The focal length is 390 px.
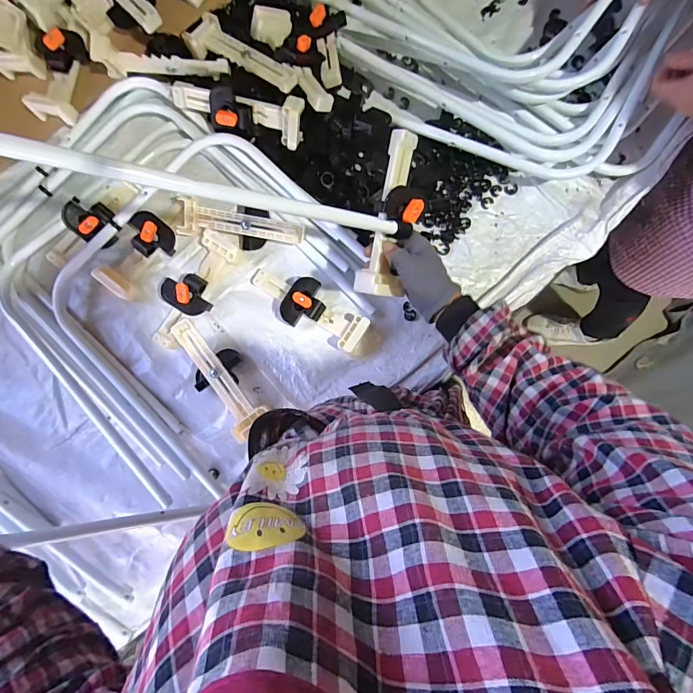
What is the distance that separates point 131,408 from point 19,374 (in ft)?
0.678

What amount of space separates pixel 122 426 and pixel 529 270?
27.02 inches

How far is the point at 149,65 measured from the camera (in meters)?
0.626

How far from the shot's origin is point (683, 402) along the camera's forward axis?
1325 mm

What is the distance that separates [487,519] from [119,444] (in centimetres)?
57.8

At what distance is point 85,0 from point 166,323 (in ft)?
1.789

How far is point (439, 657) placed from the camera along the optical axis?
13.8 centimetres

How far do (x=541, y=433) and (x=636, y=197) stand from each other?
499 mm

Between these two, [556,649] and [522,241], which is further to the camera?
[522,241]

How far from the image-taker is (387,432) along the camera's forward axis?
0.783ft

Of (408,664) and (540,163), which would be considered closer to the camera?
(408,664)

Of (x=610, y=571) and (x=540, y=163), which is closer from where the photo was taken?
(x=610, y=571)

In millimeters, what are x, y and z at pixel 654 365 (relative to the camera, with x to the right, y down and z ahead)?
(1040, 63, 1324)

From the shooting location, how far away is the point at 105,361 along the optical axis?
0.625m

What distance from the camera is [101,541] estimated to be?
591 millimetres

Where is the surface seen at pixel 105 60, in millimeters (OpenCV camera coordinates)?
(-381, -452, 619)

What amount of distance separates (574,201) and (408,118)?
1.013 ft

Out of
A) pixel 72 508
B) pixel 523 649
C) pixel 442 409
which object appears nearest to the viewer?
pixel 523 649

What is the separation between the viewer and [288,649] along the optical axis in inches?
4.82

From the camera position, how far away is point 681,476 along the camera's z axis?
0.726ft

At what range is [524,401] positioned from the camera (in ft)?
1.252

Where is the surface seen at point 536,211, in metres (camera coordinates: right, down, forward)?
(0.314, -0.224, 0.650)

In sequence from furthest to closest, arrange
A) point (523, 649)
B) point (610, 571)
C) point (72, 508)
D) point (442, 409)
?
point (72, 508) → point (442, 409) → point (610, 571) → point (523, 649)
